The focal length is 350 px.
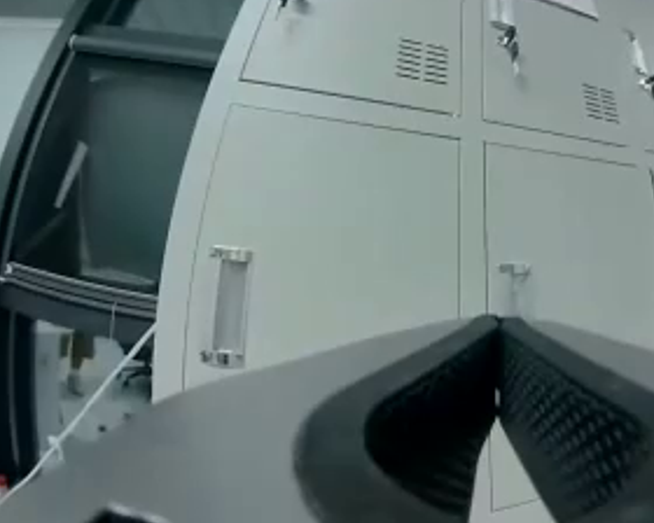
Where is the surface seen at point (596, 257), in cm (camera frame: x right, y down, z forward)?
(32.0, 1.6, 35.5)

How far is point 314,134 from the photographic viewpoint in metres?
0.375

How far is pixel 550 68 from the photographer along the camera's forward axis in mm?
378

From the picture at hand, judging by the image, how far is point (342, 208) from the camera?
1.208ft

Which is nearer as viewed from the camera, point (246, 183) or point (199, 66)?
point (246, 183)

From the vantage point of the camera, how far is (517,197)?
364 mm

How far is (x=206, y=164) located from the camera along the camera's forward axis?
1.229ft

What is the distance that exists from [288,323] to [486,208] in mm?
236

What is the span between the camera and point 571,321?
0.350 metres

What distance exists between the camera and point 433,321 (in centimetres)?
35.6

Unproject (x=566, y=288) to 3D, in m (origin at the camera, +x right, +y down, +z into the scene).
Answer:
(0.266, 0.047, 0.354)

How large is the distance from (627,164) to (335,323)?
44.4 centimetres

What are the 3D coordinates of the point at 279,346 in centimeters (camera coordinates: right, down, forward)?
(-4.5, 7.8, 35.9)

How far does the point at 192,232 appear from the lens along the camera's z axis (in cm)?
36.9

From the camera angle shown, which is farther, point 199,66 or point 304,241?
point 199,66

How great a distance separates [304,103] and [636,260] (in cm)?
46.8

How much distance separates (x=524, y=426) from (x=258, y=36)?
0.449m

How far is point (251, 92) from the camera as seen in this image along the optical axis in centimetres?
38.0

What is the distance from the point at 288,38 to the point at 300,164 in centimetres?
16.1
